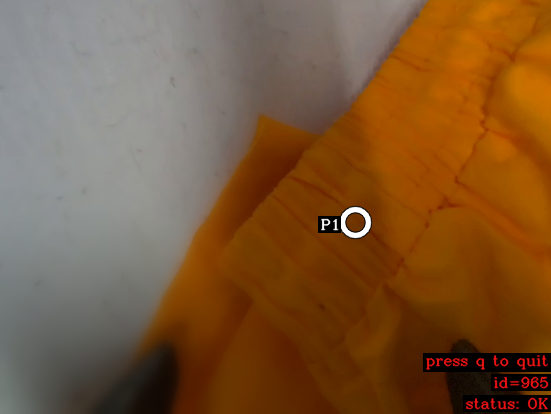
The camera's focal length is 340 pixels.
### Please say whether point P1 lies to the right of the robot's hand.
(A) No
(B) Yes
B

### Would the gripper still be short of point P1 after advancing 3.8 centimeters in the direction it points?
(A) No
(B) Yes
A

